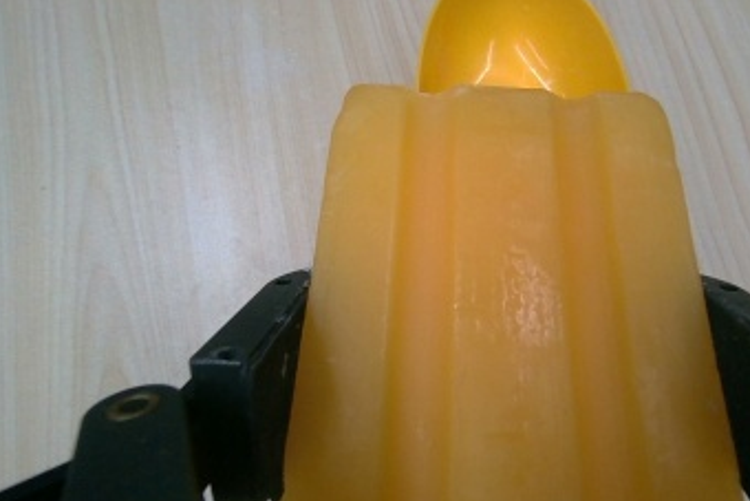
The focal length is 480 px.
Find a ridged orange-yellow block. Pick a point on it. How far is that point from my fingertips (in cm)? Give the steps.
Where the fingertips would meet: pixel (487, 288), depth ≈ 11.2 cm
Ridged orange-yellow block: pixel (510, 398), depth ≈ 7.2 cm
Ahead = object depth - fingertip depth = 7.2 - 11.2 = -4.0 cm
Right of the fingertips ≈ 0.0 cm
Down from the fingertips ≈ 1.4 cm
Straight-line distance = sqrt(ahead^2 + right^2 + down^2) = sqrt((-4.0)^2 + 0.0^2 + 1.4^2) = 4.2 cm
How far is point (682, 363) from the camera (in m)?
0.075
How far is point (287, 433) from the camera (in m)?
0.073
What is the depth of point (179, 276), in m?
0.204
